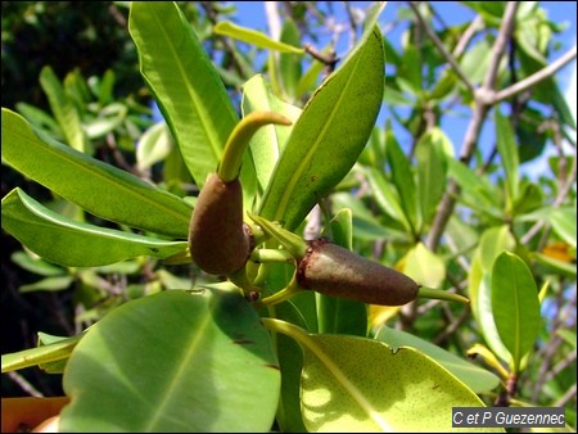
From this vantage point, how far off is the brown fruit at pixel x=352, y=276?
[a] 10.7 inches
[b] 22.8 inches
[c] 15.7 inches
[a] 10.7 inches
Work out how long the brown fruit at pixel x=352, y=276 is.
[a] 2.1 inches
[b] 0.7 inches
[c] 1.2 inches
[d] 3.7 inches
[c] 1.2 inches
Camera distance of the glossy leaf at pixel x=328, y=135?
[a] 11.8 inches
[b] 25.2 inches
[a] 11.8 inches
